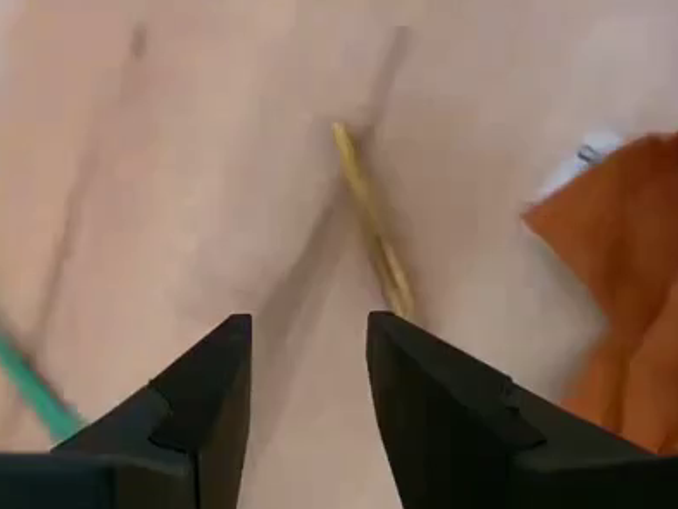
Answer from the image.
The distance from the camera to the spot at (280,90) is 16.6 cm.
The distance from the camera to the spot at (361,280) is 17.3 cm.
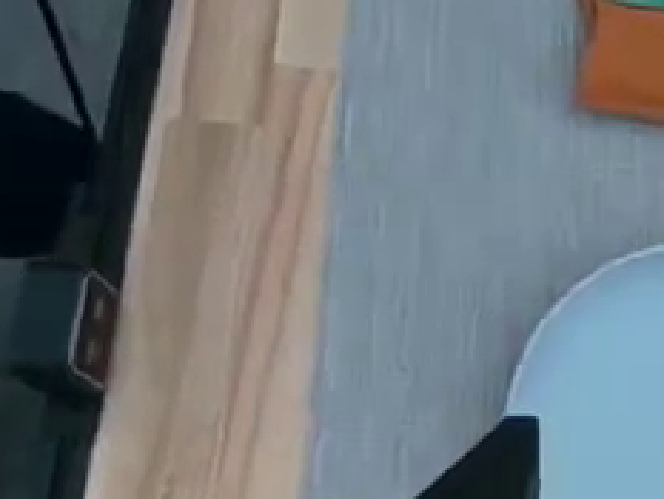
The distance from the camera to the spot at (574,209) is 45.7 cm.
The distance from the camera to the spot at (608,38) is 46.0 cm.
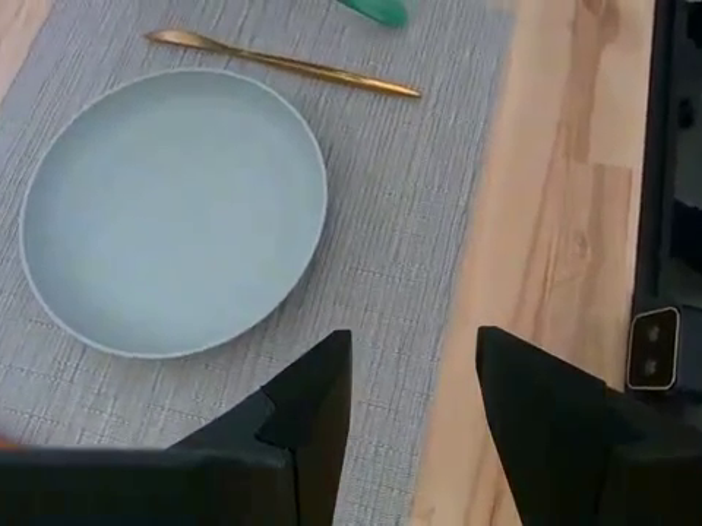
The distance from the camera to the spot at (32,98) is 36.9 cm.
The distance from the camera to the spot at (631,149) is 31.5 cm.
